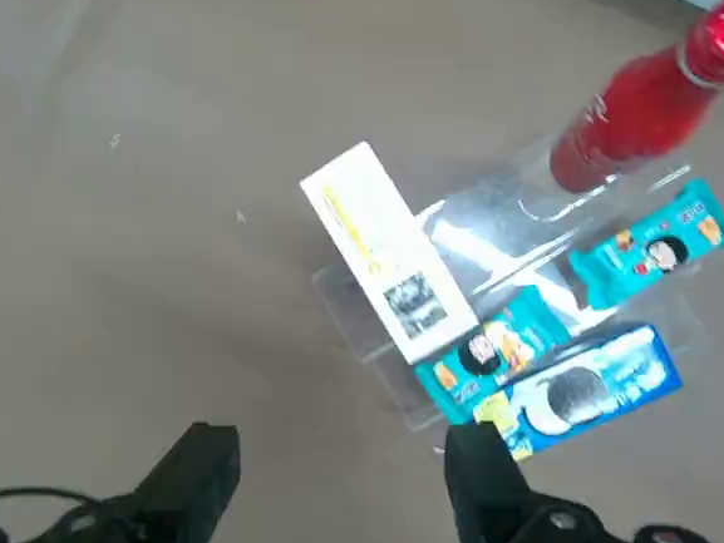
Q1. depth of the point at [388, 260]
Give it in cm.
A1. 21.8 centimeters.

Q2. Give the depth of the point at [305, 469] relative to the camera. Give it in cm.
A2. 52.7 centimeters.

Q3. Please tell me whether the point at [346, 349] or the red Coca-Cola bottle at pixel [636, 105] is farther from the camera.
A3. The point at [346, 349].

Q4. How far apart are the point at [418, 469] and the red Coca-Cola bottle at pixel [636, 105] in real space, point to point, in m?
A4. 0.414 meters.

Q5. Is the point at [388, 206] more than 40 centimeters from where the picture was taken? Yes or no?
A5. No.

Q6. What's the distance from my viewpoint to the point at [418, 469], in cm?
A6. 51.3 centimeters.

